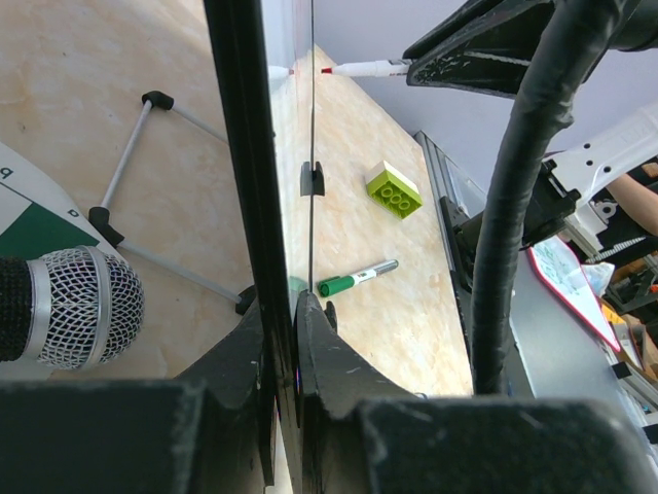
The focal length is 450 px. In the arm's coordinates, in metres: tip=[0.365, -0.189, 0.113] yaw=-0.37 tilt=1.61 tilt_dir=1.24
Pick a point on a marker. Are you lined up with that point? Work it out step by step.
Marker: at (333, 285)
Where the gripper would land if lowered vertically: (154, 407)
Error right in the picture: about 0.126 m
Error up in the picture: about 0.136 m
Picture right, in the arm's axes = (cos(yaw), sin(yaw)) = (cos(-0.37), sin(-0.37)) = (0.932, -0.362)
Picture up, in the arm's axes = (-sin(yaw), cos(yaw)) = (0.362, 0.932)
Move = error right * picture right + error up * picture up = 0.126 * (0.932, -0.362) + 0.136 * (0.362, 0.932) = (0.167, 0.081) m
Goal = tip + move = (0.365, -0.189) + (0.167, 0.081) = (0.532, -0.108) m
Distance to move = sqrt(0.167^2 + 0.081^2) = 0.186 m
Lined up (within 0.02 m)? 0.186 >= 0.02, so no
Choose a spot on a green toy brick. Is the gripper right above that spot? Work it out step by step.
Green toy brick: at (391, 187)
Where the gripper would land if lowered vertically: (154, 407)
Error right in the picture: about 0.227 m
Error up in the picture: about 0.325 m
Picture right, in the arm's axes = (cos(yaw), sin(yaw)) = (cos(-0.37), sin(-0.37)) = (0.932, -0.362)
Picture up, in the arm's axes = (-sin(yaw), cos(yaw)) = (0.362, 0.932)
Move = error right * picture right + error up * picture up = 0.227 * (0.932, -0.362) + 0.325 * (0.362, 0.932) = (0.329, 0.221) m
Goal = tip + move = (0.365, -0.189) + (0.329, 0.221) = (0.694, 0.032) m
Distance to move = sqrt(0.329^2 + 0.221^2) = 0.396 m
Lined up (within 0.02 m)? 0.396 >= 0.02, so no
